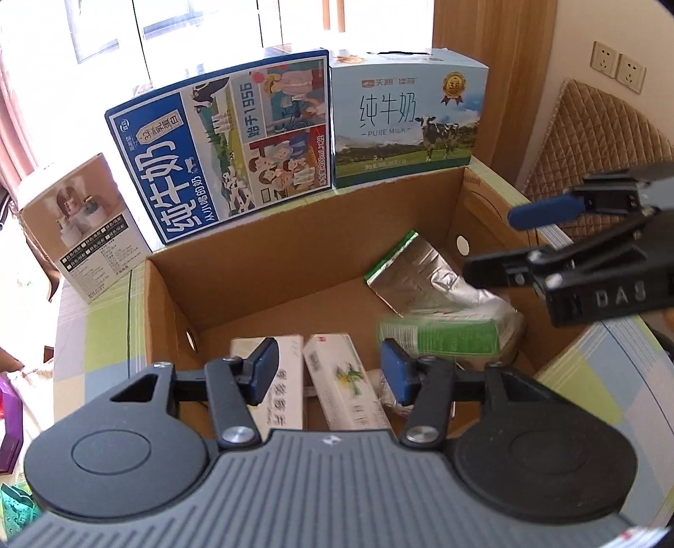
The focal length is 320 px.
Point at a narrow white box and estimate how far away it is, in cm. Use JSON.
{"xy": [343, 386], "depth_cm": 22.6}
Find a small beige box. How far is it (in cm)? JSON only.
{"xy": [84, 228], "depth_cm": 28.9}
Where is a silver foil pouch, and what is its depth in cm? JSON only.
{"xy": [421, 278], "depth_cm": 31.1}
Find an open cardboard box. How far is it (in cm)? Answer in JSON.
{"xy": [295, 240], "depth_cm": 28.8}
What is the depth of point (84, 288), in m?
0.33
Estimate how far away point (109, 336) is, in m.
0.32
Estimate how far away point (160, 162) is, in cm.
31.9
